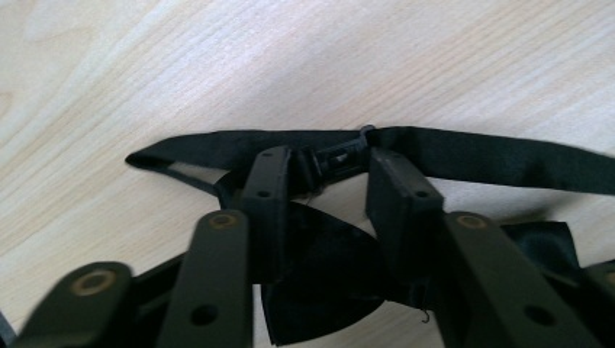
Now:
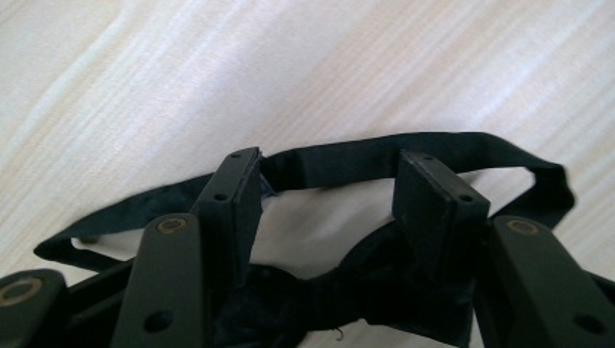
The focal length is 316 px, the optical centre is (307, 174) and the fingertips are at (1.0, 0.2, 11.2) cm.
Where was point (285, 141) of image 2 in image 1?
[399, 112]
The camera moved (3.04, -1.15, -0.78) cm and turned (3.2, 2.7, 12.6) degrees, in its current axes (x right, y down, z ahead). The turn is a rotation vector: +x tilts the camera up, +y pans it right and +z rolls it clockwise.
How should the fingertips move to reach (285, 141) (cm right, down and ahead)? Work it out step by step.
Match in image 1: (399, 112)
Lens distortion: small
Without the rotation = (399, 112) rotated by (-3.2, -2.7, -12.6) degrees = (369, 114)
Shift in x = 369 - 285 = 84 px
Pixels from centre = 369 - 307 = 62 px
Depth = (focal length * move right - pixels from centre * move ahead) / shift = (316 * 3.04 - 62 * (-0.78)) / 84 = (960.64 - (-48.36)) / 84 = 1009 / 84 = 12.0 cm
Right of the camera = (x - centre x) * depth / focal length = (285 - 307) * 12.0 / 316 = -0.8 cm
Down from the camera = (y - centre y) * depth / focal length = (141 - 174) * 12.0 / 316 = -1.3 cm
From the fingertips = (right, down, depth) - fingertips = (-0.8, -1.3, 12.0) - (1.0, 0.2, 11.2) = (-1.8, -1.5, 0.8) cm
Between the fingers? maybe
